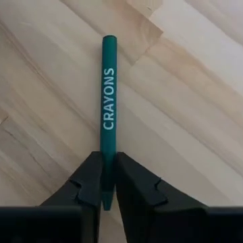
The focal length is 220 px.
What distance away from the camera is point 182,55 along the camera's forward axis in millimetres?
122

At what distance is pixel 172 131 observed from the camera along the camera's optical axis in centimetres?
11.5

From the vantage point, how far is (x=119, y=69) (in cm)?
11.7

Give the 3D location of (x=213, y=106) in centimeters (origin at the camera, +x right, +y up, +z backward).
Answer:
(4.6, 0.8, -11.9)

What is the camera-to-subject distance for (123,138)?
11.1cm

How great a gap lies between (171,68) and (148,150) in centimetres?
4.5

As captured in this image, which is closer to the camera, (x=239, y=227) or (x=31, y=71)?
(x=239, y=227)

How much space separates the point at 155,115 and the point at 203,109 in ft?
0.08

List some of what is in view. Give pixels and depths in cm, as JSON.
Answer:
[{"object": "green crayon stick lettered CRAYONS", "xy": [107, 107], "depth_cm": 10.7}]

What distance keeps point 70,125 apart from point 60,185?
3.0 centimetres

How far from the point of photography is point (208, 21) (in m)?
0.13

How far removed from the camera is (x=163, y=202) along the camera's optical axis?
0.210 feet

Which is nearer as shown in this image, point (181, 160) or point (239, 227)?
point (239, 227)

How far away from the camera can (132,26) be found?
0.398ft

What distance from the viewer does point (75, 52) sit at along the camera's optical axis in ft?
0.38

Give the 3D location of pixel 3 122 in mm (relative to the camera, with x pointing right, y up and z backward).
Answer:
(-61, 0, -105)
